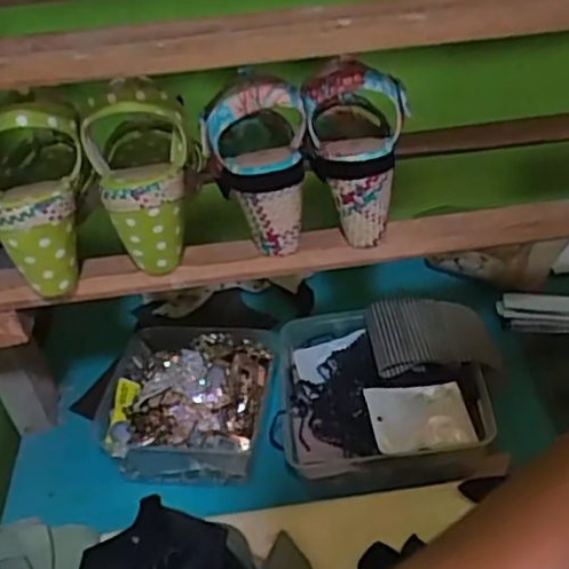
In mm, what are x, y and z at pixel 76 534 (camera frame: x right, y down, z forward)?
(-141, 170, 521)

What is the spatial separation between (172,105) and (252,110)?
0.204 feet

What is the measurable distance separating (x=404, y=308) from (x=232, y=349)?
18.8 cm

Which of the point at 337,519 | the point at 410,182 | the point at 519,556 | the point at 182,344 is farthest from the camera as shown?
the point at 410,182

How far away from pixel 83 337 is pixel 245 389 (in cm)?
27.5

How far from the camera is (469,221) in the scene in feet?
1.999

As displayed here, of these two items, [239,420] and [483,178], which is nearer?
[239,420]

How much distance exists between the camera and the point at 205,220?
89.3 centimetres

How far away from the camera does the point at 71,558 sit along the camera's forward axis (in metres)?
0.508

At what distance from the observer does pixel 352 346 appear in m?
0.786

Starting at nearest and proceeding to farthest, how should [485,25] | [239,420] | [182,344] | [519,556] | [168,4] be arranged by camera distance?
1. [519,556]
2. [485,25]
3. [168,4]
4. [239,420]
5. [182,344]

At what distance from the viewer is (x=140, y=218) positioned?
0.551 meters

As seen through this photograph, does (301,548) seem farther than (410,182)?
No

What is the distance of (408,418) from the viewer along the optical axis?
0.686 meters

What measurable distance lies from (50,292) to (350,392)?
11.42 inches

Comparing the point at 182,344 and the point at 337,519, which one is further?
the point at 182,344

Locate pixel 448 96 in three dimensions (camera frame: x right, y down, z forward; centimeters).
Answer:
(18.8, -21.6, 80.7)

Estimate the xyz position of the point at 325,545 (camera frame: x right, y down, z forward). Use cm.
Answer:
(3.0, 18.3, 52.0)

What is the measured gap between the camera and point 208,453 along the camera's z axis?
699 millimetres

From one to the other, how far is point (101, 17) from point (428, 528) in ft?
1.653

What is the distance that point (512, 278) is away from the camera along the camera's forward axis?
917mm

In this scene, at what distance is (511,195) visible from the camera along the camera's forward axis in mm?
1002

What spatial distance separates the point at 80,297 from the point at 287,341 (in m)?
0.262
